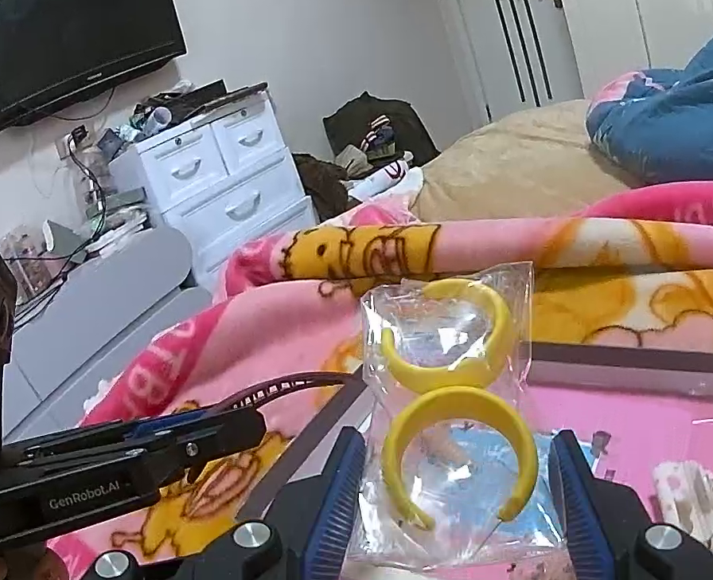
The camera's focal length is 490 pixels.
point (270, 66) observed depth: 2.1m
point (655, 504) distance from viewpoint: 0.2m
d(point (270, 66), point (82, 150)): 1.0m
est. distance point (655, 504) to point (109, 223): 1.5m
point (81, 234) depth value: 1.4m
